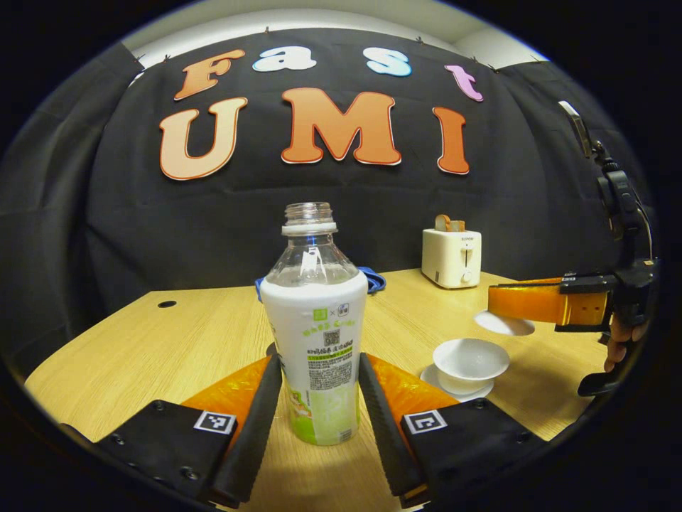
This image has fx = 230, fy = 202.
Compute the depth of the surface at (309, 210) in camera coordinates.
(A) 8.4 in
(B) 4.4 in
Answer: B
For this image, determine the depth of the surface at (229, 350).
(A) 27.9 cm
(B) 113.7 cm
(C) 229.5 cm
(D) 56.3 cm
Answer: A
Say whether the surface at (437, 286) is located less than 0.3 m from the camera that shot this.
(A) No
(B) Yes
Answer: A
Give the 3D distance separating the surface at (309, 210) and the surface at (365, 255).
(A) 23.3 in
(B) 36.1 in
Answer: A
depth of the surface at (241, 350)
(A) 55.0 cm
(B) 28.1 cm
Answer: B
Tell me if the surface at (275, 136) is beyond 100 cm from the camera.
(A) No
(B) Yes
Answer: A
